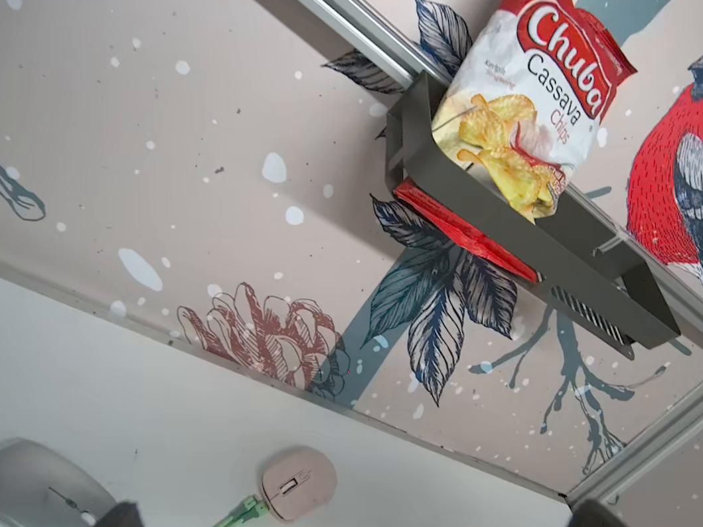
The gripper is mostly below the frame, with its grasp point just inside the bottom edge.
| the mouse along-axis offset from the gripper tips | 16.9 centimetres |
| the mouse left/right of gripper | left |
